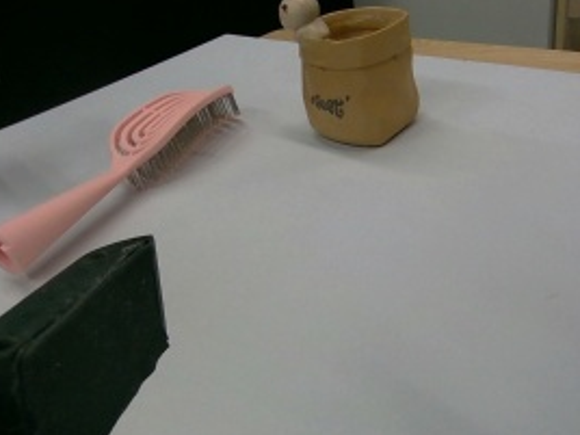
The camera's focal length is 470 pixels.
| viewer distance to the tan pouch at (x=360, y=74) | 29.5 cm. |
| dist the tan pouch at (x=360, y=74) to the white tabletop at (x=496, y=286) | 16.2 cm. |
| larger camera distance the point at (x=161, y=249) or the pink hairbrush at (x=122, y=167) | The pink hairbrush at (x=122, y=167). |
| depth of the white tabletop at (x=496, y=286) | 19.8 cm. |
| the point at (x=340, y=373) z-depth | 18.6 cm. |
